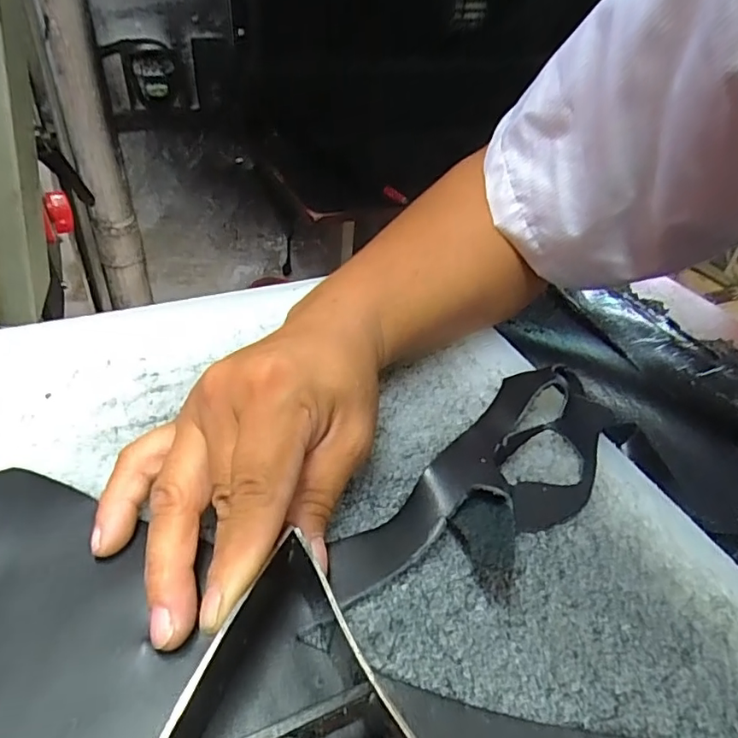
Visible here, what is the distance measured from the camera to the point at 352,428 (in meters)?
0.218

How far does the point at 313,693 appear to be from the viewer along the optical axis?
0.177 metres

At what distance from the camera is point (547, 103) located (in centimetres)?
27.9

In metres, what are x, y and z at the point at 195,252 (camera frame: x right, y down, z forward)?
(-0.541, -0.363, 1.686)

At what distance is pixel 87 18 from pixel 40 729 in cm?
122.6

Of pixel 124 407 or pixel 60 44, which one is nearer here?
pixel 124 407

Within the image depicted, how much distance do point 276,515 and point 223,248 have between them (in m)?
1.654

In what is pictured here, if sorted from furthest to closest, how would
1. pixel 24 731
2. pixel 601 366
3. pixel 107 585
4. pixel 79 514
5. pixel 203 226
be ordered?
pixel 203 226 > pixel 601 366 > pixel 79 514 > pixel 107 585 > pixel 24 731

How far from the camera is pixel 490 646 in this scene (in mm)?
195

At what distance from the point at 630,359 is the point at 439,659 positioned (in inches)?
10.35

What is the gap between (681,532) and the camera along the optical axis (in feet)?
0.781

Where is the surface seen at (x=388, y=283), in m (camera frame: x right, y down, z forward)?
(0.010, -0.044, 0.275)

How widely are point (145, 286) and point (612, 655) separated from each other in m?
1.601

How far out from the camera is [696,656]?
0.646 ft

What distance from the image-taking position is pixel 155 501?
0.196 metres

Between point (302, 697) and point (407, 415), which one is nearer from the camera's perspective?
point (302, 697)

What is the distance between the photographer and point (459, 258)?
0.297 m

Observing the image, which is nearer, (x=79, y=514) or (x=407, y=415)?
(x=79, y=514)

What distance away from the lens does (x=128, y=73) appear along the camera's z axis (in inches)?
46.88

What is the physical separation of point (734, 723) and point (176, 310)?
0.338 m

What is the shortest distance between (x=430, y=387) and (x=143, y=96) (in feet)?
4.200

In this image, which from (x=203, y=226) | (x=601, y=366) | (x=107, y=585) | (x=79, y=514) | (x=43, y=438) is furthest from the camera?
(x=203, y=226)

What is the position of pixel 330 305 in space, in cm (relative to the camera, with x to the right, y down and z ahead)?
(-1.8, -3.0, 25.8)
